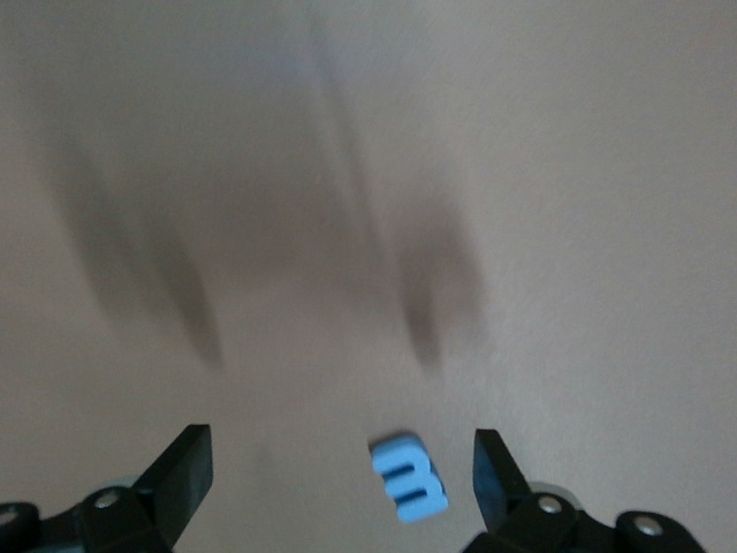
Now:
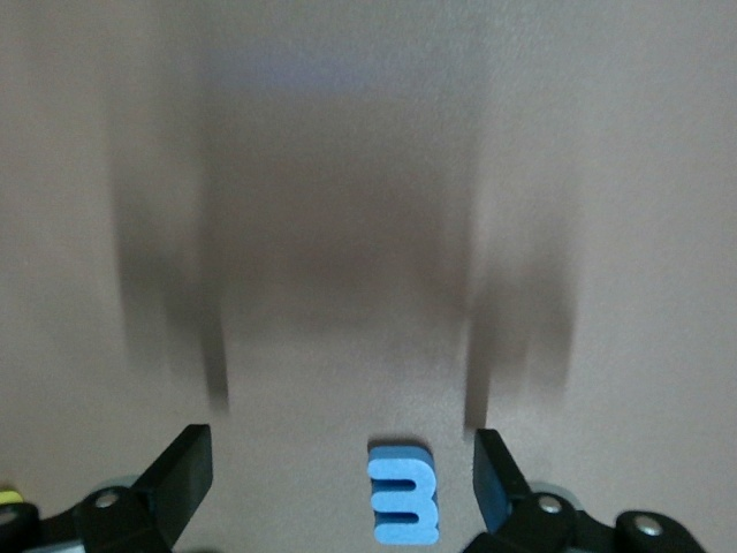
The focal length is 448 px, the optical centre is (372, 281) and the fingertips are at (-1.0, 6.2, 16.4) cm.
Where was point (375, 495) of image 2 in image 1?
[387, 485]
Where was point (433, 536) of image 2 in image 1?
[443, 503]
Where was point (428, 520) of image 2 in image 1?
[435, 490]
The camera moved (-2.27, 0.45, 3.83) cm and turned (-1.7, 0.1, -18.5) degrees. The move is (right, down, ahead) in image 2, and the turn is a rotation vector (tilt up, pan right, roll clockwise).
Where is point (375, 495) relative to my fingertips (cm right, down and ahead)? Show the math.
In image 1: (387, 485)
Lens distortion: small
Without the rotation = (387, 485) rotated by (1.7, -0.1, 18.5) degrees = (323, 464)
Shift in x = 323 - 375 = -52 px
Pixels from centre = 323 - 372 = -49 px
Depth = (focal length * move right - pixels from centre * move ahead) / shift = (448 * (-2.27) - (-49) * 3.83) / (-52) = (-1016.96 - (-187.67)) / (-52) = -829.29 / (-52) = 15.9 cm
Right of the camera = (x - centre x) * depth / focal length = (375 - 372) * 15.9 / 448 = 0.1 cm
Down from the camera = (y - centre y) * depth / focal length = (495 - 281) * 15.9 / 448 = 7.6 cm
From the fingertips = (right, down, depth) - fingertips = (0.1, 7.6, 15.9) - (-1.0, 6.2, 16.4) = (1.1, 1.4, -0.5) cm
If I closed now, would that point be between the fingertips? maybe
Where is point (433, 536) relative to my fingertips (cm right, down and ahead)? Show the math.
In image 1: (443, 503)
Lens distortion: small
Without the rotation = (443, 503) rotated by (1.7, -0.1, 18.5) degrees = (370, 498)
Shift in x = 370 - 433 = -63 px
Pixels from centre = 370 - 372 = -2 px
Depth = (focal length * move right - pixels from centre * move ahead) / shift = (448 * (-2.27) - (-2) * 3.83) / (-63) = (-1016.96 - (-7.66)) / (-63) = -1009.3 / (-63) = 16.0 cm
Right of the camera = (x - centre x) * depth / focal length = (433 - 372) * 16.0 / 448 = 2.2 cm
Down from the camera = (y - centre y) * depth / focal length = (536 - 281) * 16.0 / 448 = 9.1 cm
From the fingertips = (right, down, depth) - fingertips = (2.2, 9.1, 16.0) - (-1.0, 6.2, 16.4) = (3.2, 2.9, -0.4) cm
If I closed now, would that point be between the fingertips? no
